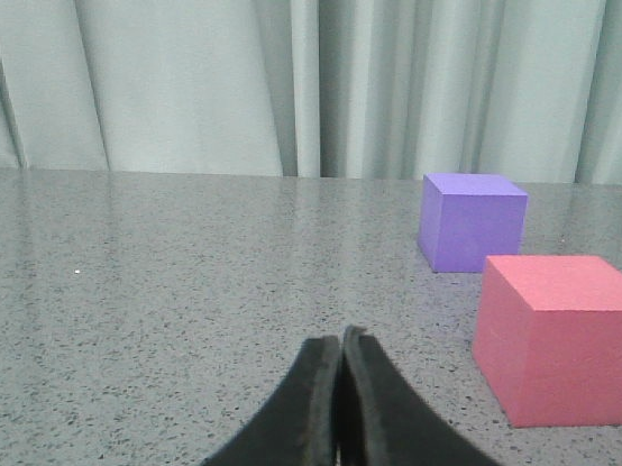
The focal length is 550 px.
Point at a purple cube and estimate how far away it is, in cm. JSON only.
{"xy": [474, 220], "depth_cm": 38.9}
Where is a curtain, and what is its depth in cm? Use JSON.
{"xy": [203, 84], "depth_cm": 61.0}
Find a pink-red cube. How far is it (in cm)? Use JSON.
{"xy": [569, 337], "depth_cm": 23.2}
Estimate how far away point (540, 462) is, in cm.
22.8
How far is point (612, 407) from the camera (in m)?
0.247
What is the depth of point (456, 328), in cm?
32.8
